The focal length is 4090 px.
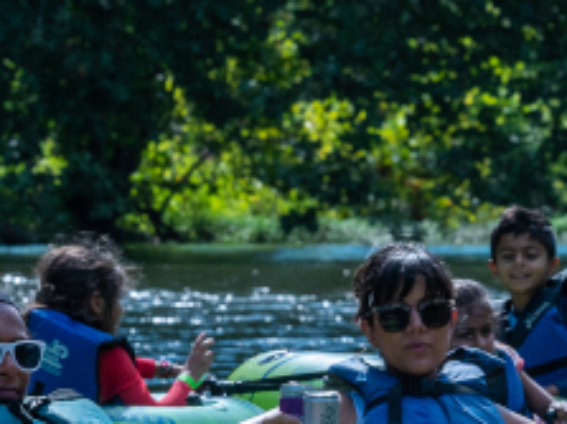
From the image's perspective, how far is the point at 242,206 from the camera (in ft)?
212

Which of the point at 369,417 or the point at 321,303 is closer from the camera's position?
the point at 369,417

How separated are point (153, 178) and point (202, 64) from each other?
23.0 m

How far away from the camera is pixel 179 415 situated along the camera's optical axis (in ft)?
47.8

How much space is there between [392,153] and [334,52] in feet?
56.7

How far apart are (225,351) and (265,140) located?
70.8 feet

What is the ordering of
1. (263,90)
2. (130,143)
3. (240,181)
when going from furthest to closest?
(240,181) → (130,143) → (263,90)

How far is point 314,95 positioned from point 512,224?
57.0ft

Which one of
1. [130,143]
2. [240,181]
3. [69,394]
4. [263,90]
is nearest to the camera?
[69,394]

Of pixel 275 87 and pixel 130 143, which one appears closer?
pixel 275 87

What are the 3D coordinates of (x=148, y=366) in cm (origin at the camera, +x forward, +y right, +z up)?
(1689, -56, -64)

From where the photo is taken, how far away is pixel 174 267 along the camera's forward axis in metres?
46.4

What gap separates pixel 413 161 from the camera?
5430 cm

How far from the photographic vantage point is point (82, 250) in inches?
564

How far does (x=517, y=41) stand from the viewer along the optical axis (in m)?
33.0

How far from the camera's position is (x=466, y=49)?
33582mm

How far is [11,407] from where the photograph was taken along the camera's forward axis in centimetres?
987

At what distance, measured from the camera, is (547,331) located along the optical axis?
15.8 m

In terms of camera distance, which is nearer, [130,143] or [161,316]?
[161,316]

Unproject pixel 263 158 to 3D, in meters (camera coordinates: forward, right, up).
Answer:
(50.51, -0.25, 0.66)

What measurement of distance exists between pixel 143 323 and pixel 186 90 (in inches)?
183

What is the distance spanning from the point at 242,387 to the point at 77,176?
19.5m

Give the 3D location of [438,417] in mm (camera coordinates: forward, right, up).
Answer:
(11166, 424, -564)
